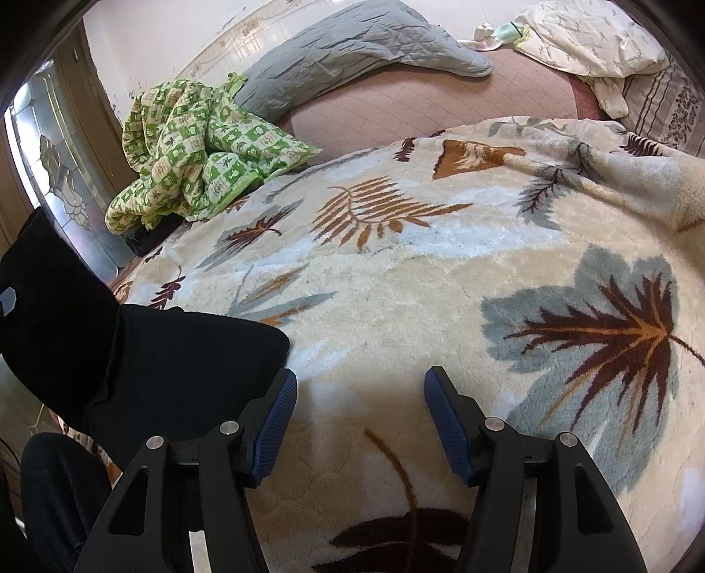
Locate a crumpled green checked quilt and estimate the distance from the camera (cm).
column 193, row 154, 43cm

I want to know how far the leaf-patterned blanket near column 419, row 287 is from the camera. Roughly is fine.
About 16cm from the camera.

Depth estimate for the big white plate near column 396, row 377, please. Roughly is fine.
I can't see the big white plate here.

